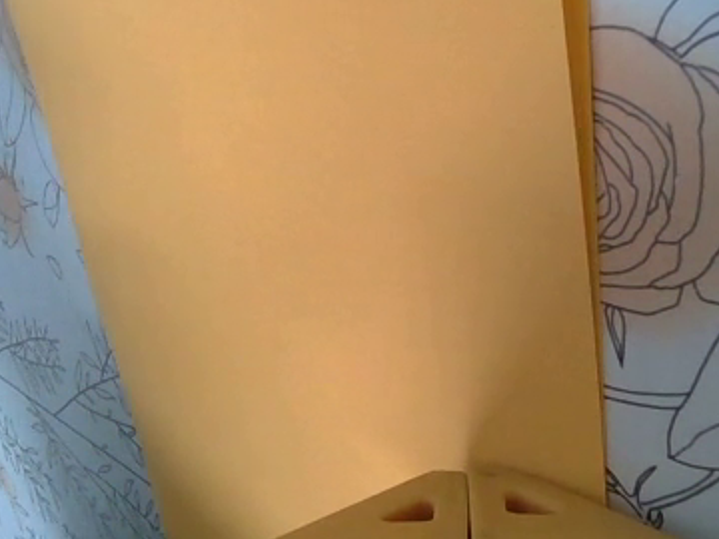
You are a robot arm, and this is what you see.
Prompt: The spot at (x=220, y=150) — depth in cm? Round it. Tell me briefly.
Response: The depth is 11 cm.

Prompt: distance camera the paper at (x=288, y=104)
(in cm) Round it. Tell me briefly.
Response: The paper at (x=288, y=104) sits about 10 cm away.

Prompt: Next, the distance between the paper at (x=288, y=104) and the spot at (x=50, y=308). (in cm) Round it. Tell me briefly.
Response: Approximately 10 cm.

